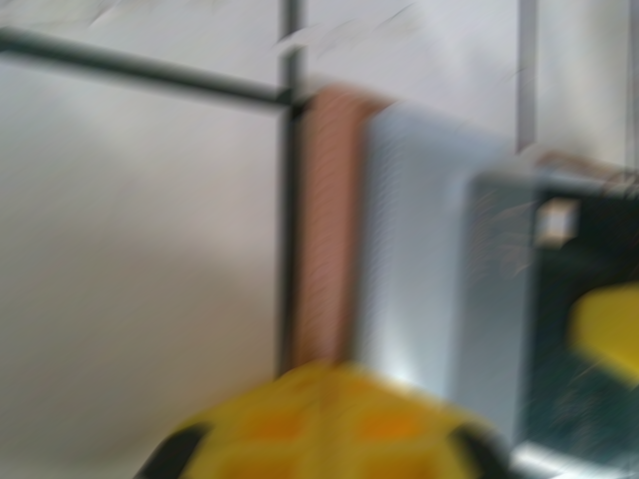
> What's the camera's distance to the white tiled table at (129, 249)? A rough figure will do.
Around 75 mm.
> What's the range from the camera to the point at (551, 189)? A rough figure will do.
Around 115 mm.
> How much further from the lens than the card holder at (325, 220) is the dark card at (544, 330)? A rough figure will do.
Around 25 mm.
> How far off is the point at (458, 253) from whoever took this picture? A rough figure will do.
Around 107 mm.
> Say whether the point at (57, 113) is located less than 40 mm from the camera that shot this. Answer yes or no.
No.
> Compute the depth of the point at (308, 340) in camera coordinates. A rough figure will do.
Around 92 mm.
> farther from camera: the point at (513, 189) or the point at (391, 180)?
The point at (513, 189).
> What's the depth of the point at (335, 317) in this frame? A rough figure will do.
Around 94 mm.
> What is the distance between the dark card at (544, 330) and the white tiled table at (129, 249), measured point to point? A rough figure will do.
Around 114 mm.
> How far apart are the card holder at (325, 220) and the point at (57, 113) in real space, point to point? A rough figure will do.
Around 56 mm.
